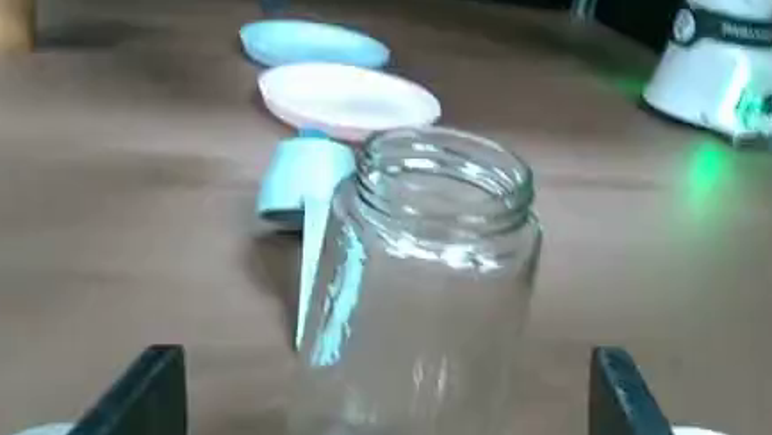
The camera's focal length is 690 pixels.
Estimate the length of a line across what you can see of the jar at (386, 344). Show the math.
Real size ≈ 7.1 cm
Opposite edges: (304, 327), (508, 371)
Size in pixels = √((508 - 304)² + (371 - 327)²) = 209 px
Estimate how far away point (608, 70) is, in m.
1.098
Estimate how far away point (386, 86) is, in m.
0.763
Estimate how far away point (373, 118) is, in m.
0.687
